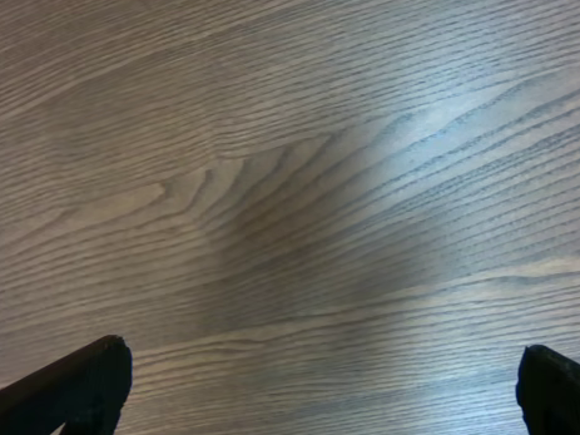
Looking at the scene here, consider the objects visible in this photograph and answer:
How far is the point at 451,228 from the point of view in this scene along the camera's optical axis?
271mm

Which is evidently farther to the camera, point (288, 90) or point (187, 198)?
point (187, 198)

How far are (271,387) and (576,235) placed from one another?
0.802ft

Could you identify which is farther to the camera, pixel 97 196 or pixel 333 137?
pixel 97 196

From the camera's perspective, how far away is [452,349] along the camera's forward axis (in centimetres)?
28.1

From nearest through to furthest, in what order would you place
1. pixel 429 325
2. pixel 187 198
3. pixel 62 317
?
pixel 429 325 → pixel 187 198 → pixel 62 317

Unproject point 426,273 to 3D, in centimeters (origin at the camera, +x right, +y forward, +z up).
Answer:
(9.6, 27.8, -4.0)

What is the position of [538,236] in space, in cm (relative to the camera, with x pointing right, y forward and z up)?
(16.7, 25.9, -1.3)

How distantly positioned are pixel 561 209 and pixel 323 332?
0.185 m

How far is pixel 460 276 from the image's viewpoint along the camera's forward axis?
273mm

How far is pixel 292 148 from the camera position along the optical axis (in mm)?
287

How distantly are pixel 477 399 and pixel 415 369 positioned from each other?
0.050 meters

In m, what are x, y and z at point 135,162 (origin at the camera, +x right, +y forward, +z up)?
(-0.114, 0.314, 0.041)

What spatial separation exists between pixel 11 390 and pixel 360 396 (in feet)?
0.887

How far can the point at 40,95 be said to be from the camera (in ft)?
1.061

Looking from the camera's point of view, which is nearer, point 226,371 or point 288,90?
point 288,90

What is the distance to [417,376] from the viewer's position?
28.9 cm

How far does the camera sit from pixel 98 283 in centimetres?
33.3

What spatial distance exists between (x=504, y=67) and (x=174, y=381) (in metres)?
0.333

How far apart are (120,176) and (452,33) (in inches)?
10.11

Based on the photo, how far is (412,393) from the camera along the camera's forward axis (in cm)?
29.1

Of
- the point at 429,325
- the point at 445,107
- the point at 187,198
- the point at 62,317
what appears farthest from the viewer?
the point at 62,317

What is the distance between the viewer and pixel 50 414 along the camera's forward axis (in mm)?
73
